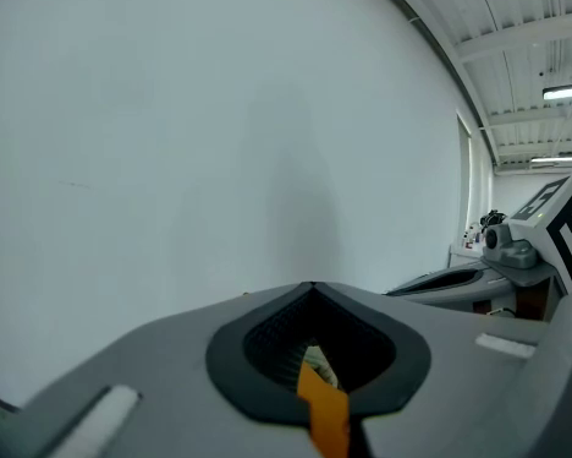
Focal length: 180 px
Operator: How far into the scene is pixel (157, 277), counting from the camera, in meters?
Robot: Looks like 0.421 m.
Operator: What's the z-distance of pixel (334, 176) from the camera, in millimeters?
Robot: I'd say 601 mm.
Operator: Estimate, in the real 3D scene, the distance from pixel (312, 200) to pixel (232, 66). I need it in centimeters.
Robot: Around 47.0 cm, point to point.
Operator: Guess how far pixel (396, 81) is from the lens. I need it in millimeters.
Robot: That's 685 mm.
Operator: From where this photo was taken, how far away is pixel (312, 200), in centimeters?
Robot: 57.9 cm or so.
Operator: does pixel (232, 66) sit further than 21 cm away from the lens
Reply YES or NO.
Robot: YES
